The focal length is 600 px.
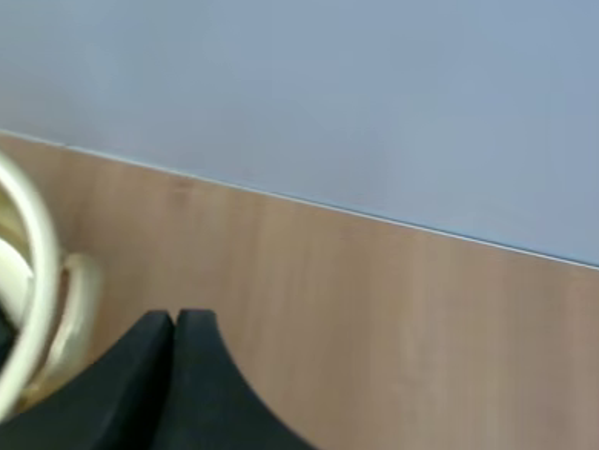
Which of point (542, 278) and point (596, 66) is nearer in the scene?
point (596, 66)

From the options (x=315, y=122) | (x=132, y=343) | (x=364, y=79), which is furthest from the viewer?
(x=315, y=122)

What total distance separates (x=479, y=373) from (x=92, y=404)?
10.46 inches

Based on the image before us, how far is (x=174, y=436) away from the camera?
0.224 feet

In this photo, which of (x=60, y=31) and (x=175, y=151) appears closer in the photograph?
(x=60, y=31)

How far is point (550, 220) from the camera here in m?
0.308

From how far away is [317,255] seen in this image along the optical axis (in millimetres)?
327

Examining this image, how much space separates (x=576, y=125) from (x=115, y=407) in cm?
21.8

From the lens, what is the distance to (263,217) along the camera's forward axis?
333 millimetres

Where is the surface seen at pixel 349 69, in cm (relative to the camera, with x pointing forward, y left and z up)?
(23.2, -1.9, 6.1)

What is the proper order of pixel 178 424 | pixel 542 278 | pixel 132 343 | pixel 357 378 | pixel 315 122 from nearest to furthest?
pixel 178 424
pixel 132 343
pixel 315 122
pixel 357 378
pixel 542 278

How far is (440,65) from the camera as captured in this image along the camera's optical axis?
22.1 centimetres

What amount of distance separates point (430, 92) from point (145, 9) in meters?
0.117

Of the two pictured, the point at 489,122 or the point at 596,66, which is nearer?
the point at 596,66

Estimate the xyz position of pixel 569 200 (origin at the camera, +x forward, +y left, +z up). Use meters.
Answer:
(0.289, -0.125, 0.012)

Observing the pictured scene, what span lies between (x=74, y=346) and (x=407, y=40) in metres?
0.159

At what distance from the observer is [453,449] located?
293mm

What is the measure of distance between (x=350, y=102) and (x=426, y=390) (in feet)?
0.482

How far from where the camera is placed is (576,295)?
1.092 ft

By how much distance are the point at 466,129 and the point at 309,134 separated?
0.070 metres

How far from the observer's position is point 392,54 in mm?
221

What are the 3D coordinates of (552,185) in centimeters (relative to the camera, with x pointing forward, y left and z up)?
(27.9, -11.4, 1.9)

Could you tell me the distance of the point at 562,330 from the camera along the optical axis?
0.323 m
